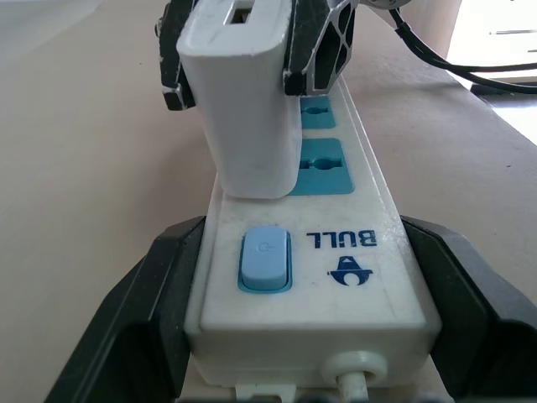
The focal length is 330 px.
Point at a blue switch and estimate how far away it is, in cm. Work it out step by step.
Location: (264, 259)
Edges: (240, 259), (290, 259)
Apparent size = 290 - 240 = 50 px
Actual size ≈ 1.2 cm
Depth = focal length × actual size / apparent size = 330 × 1.2 / 50 = 7.9 cm
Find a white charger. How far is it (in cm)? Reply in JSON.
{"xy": [247, 109], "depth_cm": 7.4}
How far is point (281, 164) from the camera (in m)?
0.088
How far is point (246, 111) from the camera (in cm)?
7.4
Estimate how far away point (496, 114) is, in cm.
19.8
